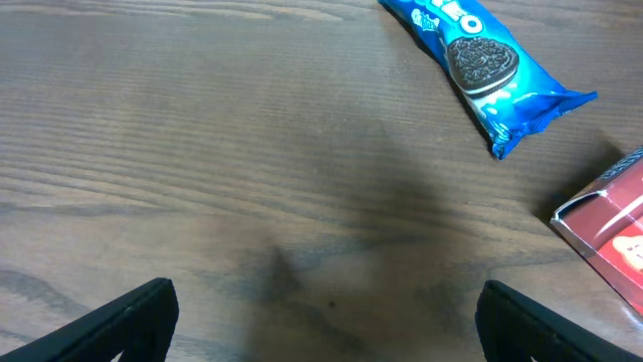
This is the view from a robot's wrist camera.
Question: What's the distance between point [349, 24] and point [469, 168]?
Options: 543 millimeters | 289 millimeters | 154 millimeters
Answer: 154 millimeters

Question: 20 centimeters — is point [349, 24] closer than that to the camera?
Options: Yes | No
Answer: No

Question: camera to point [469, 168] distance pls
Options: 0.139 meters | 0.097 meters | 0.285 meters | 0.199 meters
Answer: 0.199 meters

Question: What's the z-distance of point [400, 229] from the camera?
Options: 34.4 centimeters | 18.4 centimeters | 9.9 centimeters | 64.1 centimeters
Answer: 18.4 centimeters

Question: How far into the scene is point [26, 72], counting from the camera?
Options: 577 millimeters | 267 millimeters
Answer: 267 millimeters

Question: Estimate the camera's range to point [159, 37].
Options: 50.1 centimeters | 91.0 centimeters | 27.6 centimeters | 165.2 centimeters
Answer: 27.6 centimeters

